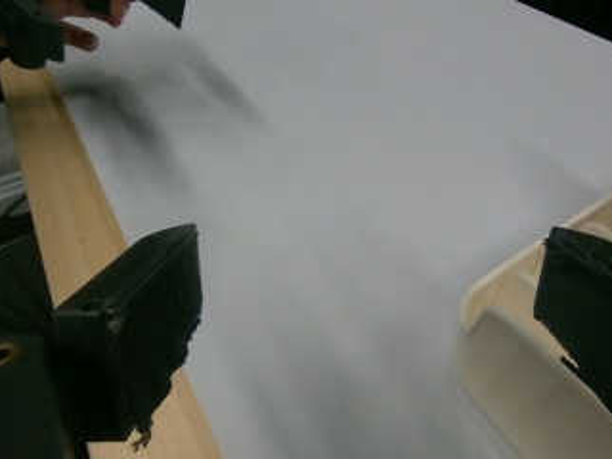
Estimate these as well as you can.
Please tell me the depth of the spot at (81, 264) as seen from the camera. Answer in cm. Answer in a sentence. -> The distance from the camera to the spot at (81, 264) is 28.8 cm.
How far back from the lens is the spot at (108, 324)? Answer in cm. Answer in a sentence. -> From the lens, the spot at (108, 324) is about 6.2 cm away.
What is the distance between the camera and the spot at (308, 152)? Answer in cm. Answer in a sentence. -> The estimated depth of the spot at (308, 152) from the camera is 32.5 cm.
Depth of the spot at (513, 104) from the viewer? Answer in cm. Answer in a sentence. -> The distance between the lens and the spot at (513, 104) is 35.3 cm.
